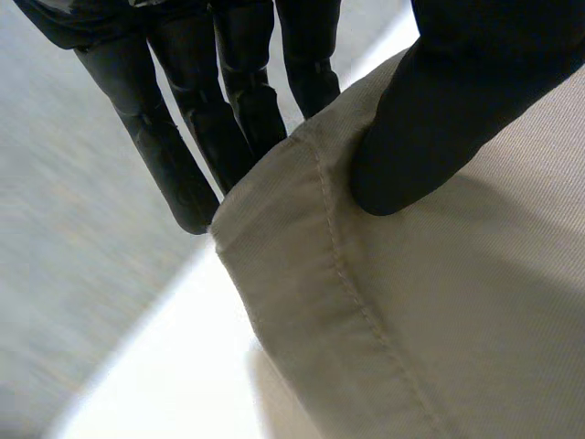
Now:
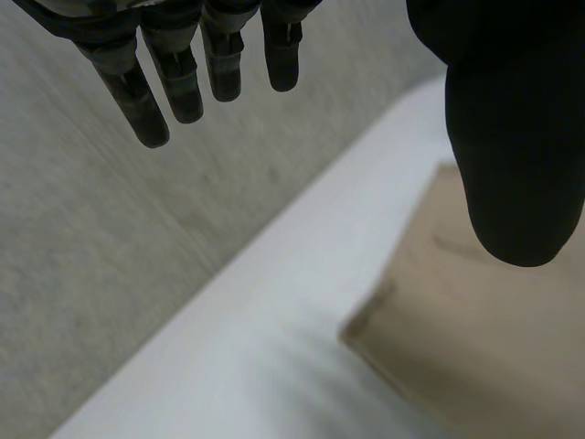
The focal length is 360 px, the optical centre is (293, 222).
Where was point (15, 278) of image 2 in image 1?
[83, 149]
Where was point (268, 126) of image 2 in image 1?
out of view
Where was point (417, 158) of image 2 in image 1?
out of view
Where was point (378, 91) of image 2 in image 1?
out of view
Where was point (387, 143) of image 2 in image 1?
out of view
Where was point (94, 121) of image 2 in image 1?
out of view
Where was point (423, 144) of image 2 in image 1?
out of view
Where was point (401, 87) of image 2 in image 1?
out of view
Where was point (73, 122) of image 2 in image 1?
out of view
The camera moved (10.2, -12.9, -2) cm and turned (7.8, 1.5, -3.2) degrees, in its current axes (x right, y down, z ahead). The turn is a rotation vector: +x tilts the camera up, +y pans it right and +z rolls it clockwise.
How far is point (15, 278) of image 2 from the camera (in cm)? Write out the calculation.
Same point in image 1: (83, 149)
Lens distortion: small
Without the rotation = (83, 149) rotated by (-7.8, -1.5, 3.2) degrees = (78, 186)
Shift in y = 186 - 278 = -92 px
Pixels from centre = 186 - 222 = -36 px
Depth = (focal length * move down - pixels from centre * move ahead) / shift = (360 * (-12.9) - (-36) * (-2)) / (-92) = (-4644 - 72) / (-92) = -4716 / (-92) = 51.3 cm
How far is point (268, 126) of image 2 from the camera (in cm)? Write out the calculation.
Same point in image 1: out of view, so can't triangulate
Depth ≈ 70.8 cm
